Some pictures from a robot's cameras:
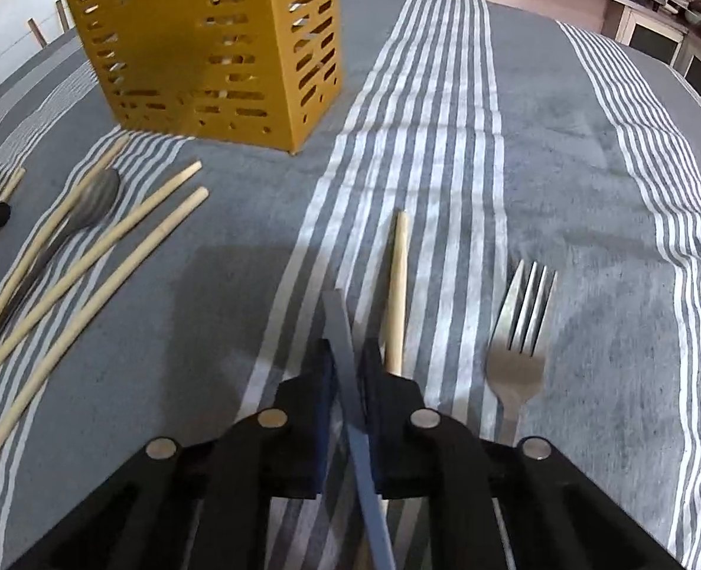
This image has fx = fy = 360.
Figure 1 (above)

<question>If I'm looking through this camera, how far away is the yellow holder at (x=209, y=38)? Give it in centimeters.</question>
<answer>13.0</answer>
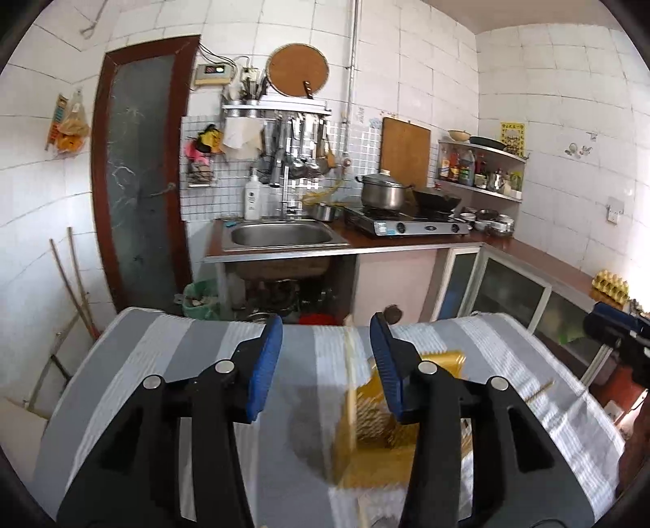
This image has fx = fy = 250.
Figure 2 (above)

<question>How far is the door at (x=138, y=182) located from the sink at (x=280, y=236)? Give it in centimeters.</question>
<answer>92.4</answer>
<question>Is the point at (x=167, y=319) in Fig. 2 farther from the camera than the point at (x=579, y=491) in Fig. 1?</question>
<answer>Yes</answer>
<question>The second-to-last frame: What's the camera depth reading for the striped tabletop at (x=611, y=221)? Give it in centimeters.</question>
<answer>14.5</answer>
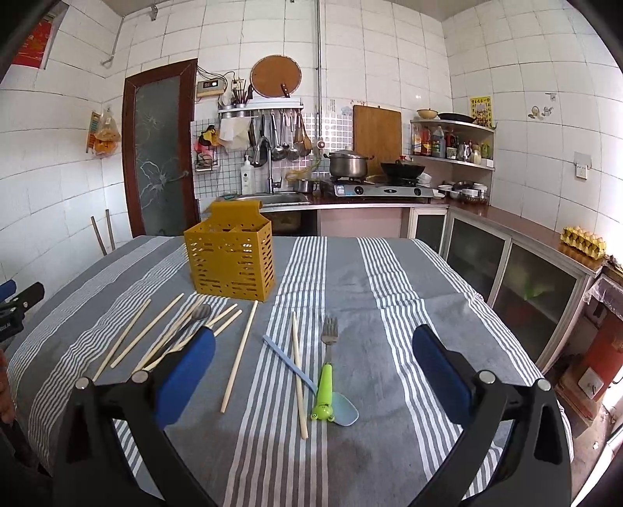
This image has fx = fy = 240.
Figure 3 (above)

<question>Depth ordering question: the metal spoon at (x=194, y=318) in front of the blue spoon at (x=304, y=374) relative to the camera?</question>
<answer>No</answer>
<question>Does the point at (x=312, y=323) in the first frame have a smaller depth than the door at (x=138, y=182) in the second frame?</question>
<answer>Yes</answer>
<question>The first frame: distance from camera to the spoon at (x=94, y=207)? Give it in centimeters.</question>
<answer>16.1</answer>
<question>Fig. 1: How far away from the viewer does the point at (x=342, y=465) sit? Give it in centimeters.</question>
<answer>10.5</answer>
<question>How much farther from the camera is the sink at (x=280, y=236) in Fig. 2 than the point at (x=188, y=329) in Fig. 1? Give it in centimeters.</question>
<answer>95.1</answer>
